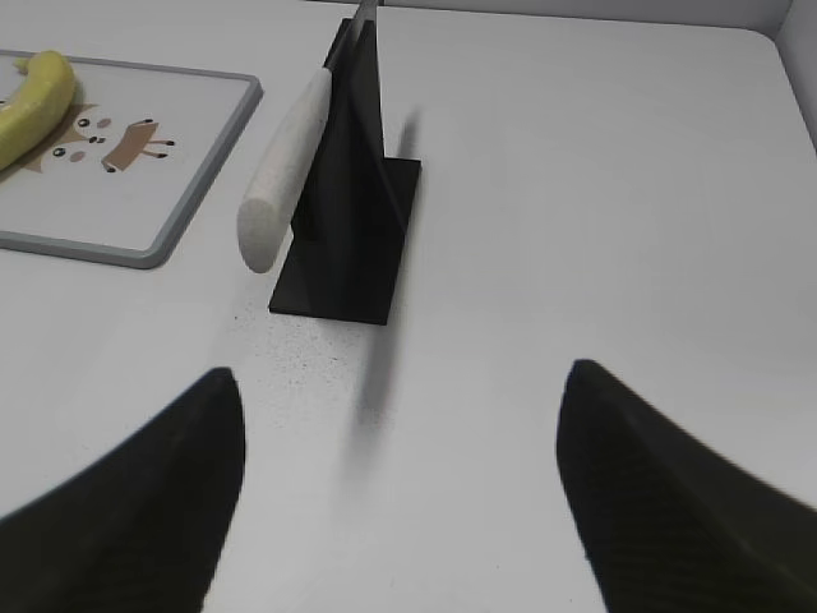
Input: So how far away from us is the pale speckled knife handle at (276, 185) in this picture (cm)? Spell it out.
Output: twenty-six centimetres
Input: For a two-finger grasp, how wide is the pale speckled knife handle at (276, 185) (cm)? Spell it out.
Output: two centimetres
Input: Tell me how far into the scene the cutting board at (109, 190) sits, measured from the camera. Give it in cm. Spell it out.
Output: forty-seven centimetres
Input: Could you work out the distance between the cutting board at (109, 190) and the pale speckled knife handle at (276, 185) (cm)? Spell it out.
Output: twenty-seven centimetres
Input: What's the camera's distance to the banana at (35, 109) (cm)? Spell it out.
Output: forty-nine centimetres
